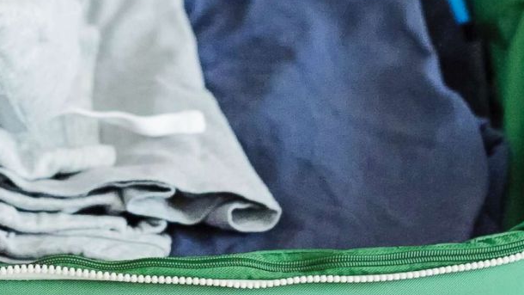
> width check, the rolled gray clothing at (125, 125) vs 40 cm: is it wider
no
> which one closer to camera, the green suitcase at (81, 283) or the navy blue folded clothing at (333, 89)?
the green suitcase
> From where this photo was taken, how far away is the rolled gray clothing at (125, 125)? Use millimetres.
approx. 1045 mm
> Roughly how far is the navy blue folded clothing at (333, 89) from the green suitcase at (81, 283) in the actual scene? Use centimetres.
approx. 24.9 cm
